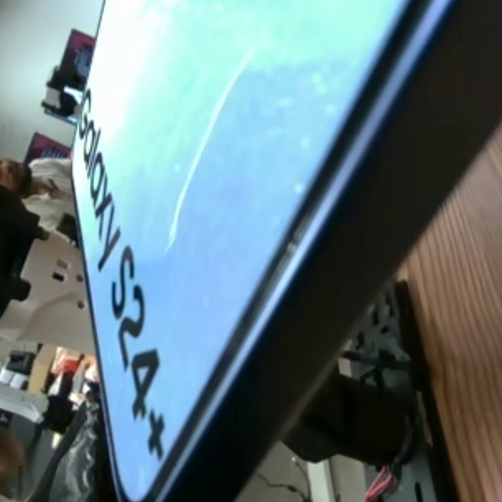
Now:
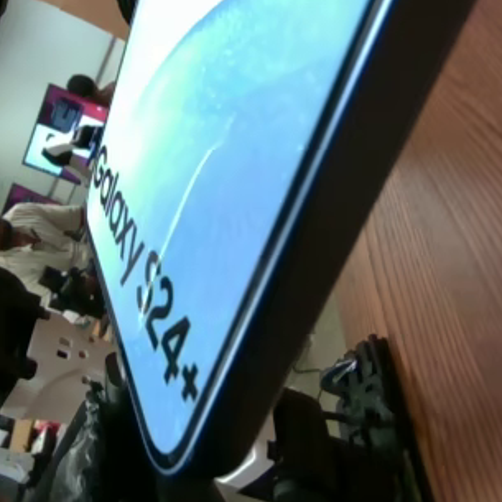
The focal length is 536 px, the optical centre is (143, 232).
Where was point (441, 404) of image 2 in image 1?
[461, 346]
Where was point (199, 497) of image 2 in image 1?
on the gripper
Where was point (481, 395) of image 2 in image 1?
out of view
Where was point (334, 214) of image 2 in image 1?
on the gripper
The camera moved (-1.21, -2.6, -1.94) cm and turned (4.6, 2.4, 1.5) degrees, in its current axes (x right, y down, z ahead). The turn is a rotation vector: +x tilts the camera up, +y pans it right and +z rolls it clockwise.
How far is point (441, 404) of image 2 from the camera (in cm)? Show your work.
In image 1: (461, 346)
Lens distortion: small
Corrected for the turn = (461, 346) rotated by (-4.6, -2.4, -1.5) degrees = (441, 380)
Shift in y = 380 - 404 = -24 px
Pixels from centre = 380 - 232 = 148 px
Depth = (focal length × move down - pixels from centre × move ahead) / shift = (536 × (-2.6) - 148 × (-1.94)) / (-24) = (-1393.6 - (-287.12)) / (-24) = -1106.48 / (-24) = 46.1 cm
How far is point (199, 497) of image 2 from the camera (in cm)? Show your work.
In image 1: it moves with the camera, so can't triangulate
Depth by eye ≈ 6.1 cm
